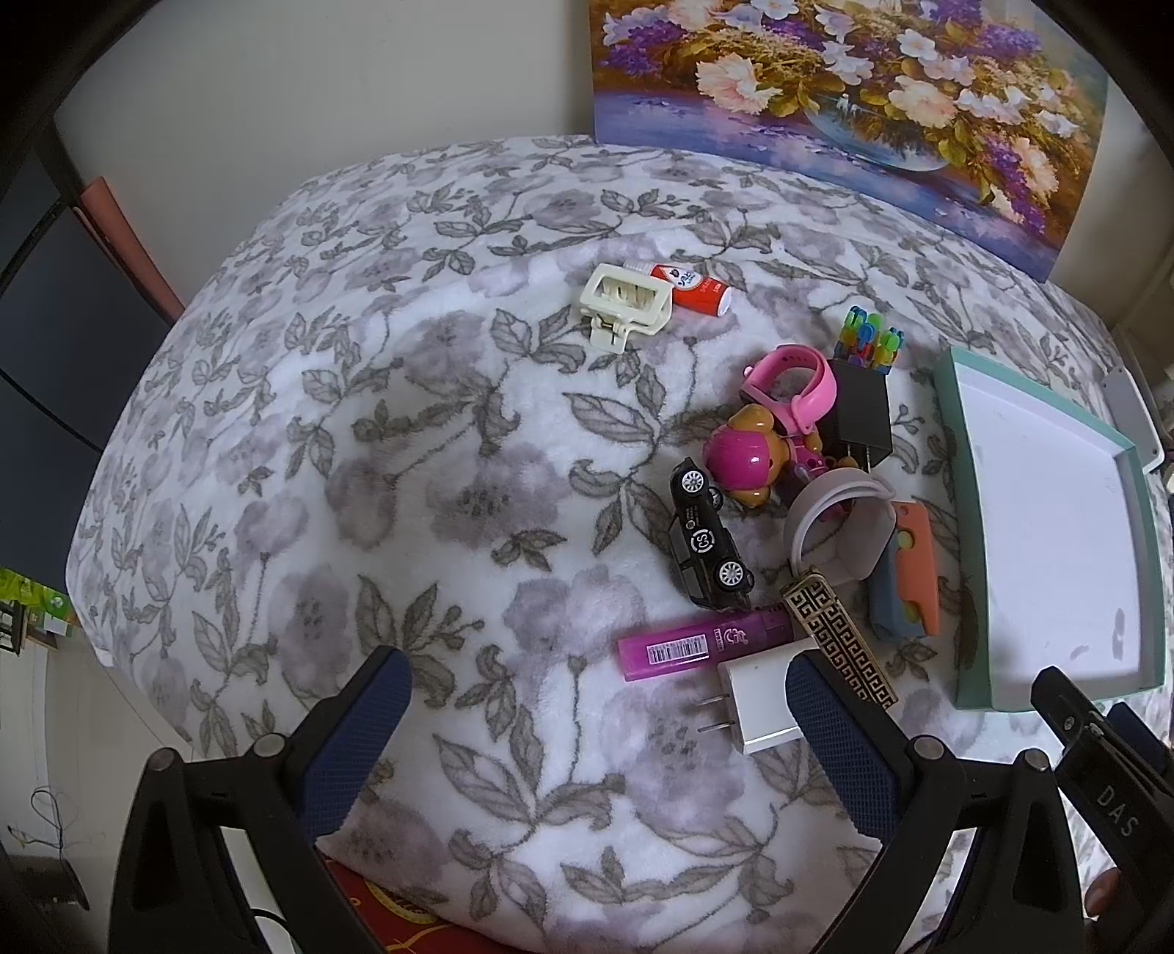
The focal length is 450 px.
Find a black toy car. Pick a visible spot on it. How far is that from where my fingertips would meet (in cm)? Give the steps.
Where the fingertips would meet: at (593, 633), depth ≈ 13.1 cm
Black toy car: at (715, 577), depth ≈ 17.8 cm
Forward = object depth - fingertip depth = 17.8 - 13.1 = 4.7 cm
Right of the fingertips ≈ 5.0 cm
Down from the fingertips ≈ -1.0 cm
Distance = sqrt(forward^2 + right^2 + down^2) = sqrt(4.7^2 + 5.0^2 + (-1.0)^2) = 6.9 cm
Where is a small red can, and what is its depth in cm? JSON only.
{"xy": [698, 293], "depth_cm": 25.4}
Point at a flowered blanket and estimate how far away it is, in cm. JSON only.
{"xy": [381, 435], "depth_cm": 25.0}
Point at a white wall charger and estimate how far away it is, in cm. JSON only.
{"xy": [760, 720], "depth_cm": 16.0}
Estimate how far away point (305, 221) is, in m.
0.390
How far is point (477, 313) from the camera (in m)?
0.281
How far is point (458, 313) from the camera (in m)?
0.282
